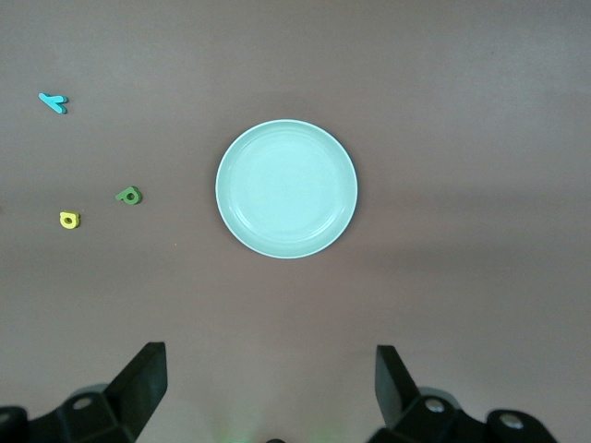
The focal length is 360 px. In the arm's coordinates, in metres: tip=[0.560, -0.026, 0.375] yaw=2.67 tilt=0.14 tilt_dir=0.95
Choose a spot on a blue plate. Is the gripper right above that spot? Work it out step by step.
Blue plate: pixel (286, 184)
Where the gripper would land: (293, 199)
Offset right in the image ≈ -0.008 m
Offset up in the image ≈ 0.023 m
Image right, in the arm's axes = (cos(yaw), sin(yaw)) = (cos(2.67), sin(2.67)) = (-0.891, 0.454)
Image up, in the arm's axes = (-sin(yaw), cos(yaw)) = (-0.454, -0.891)
Move = offset right × image right + offset up × image up = -0.008 × (-0.891, 0.454) + 0.023 × (-0.454, -0.891) = (-0.003, -0.024) m
Target = tip + move = (0.560, -0.026) + (-0.003, -0.024) = (0.557, -0.050) m
Length of the move = √((-0.003)² + (-0.024)²) = 0.024 m
Lined up (within 0.02 m)? 0.024 ≥ 0.02, so no
